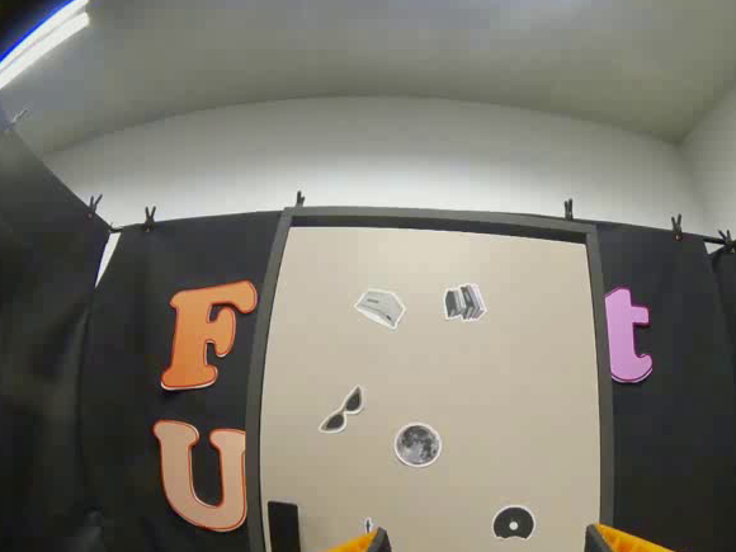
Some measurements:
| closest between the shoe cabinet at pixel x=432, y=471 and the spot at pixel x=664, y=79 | the shoe cabinet at pixel x=432, y=471 |
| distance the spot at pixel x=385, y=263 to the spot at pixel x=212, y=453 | 77.4cm |
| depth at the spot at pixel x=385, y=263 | 46.1cm |
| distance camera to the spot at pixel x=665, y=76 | 131.1cm |
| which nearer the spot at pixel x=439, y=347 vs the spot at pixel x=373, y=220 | the spot at pixel x=439, y=347 |
